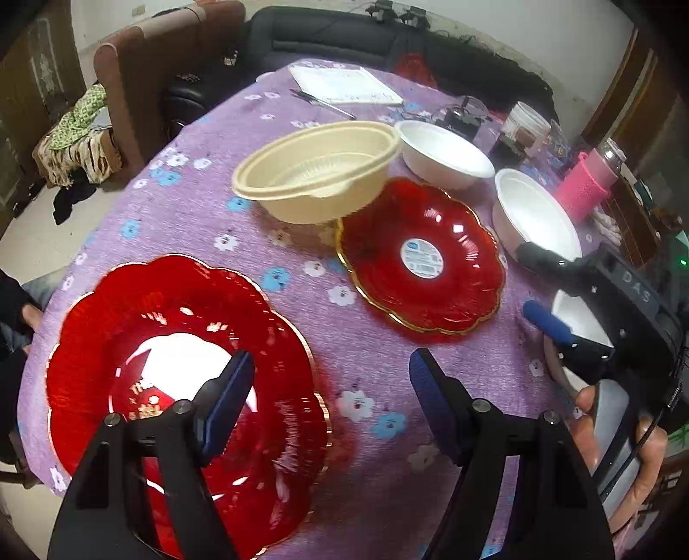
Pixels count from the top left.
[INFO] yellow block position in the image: Not in view
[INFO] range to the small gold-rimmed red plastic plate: 9.3 inches
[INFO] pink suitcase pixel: No pink suitcase visible
